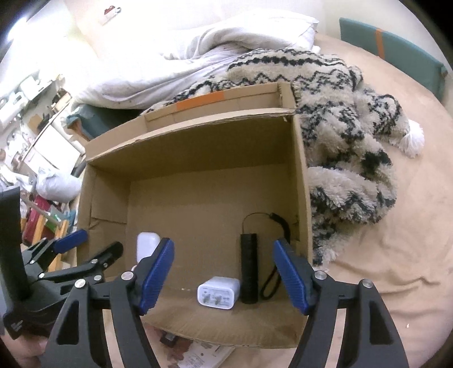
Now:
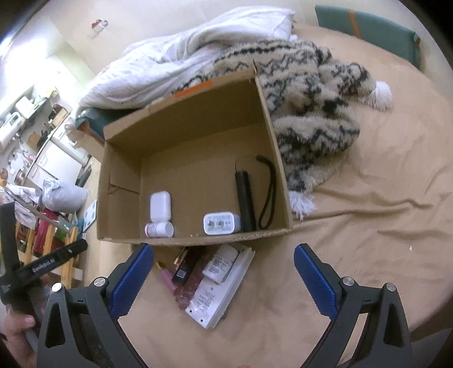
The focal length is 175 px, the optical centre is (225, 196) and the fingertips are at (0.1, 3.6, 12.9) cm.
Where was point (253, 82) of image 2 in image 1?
[290, 121]
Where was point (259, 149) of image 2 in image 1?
[276, 203]
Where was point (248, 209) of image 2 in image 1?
[251, 277]
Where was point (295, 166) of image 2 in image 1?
[315, 232]
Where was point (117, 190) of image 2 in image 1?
[99, 223]
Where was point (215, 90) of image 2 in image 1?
[235, 122]
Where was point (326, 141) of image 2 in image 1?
[359, 211]
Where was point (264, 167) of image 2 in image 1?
[277, 226]
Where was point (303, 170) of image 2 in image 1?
[323, 239]
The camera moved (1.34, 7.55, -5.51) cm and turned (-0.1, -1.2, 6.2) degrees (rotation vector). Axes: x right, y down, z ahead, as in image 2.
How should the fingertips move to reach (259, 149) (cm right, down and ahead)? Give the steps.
Same point in image 1: (276, 203)
Lens distortion: small
Without the rotation = (276, 203) rotated by (0.1, 1.2, -6.2) degrees = (280, 197)
Parallax in y = 197 - 149 = 48 px
Pixels from centre = 197 - 196 = 1 px
Depth = (focal length * move down - pixels from centre * move ahead) / parallax = (175 * 7.55 - 1 * (-5.51)) / 48 = (1321.25 - (-5.51)) / 48 = 1326.76 / 48 = 27.6 cm
Right of the camera: about 5.7 cm
Down from the camera: about -7.8 cm
From the fingertips = (right, down, depth) - fingertips = (5.7, -7.8, 27.6) - (0.1, 3.6, 12.9) = (5.6, -11.4, 14.7) cm
Between the fingers? no
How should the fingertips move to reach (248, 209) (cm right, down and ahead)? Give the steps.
Same point in image 1: (251, 277)
Lens distortion: too large to triangulate
Depth: about 24.2 cm
Right of the camera = (x - centre x) * depth / focal length = (248 - 225) * 24.2 / 175 = 3.2 cm
Down from the camera = (y - centre y) * depth / focal length = (209 - 196) * 24.2 / 175 = 1.8 cm
From the fingertips = (right, down, depth) - fingertips = (3.2, 1.8, 24.2) - (0.1, 3.6, 12.9) = (3.1, -1.8, 11.3) cm
Between the fingers? no
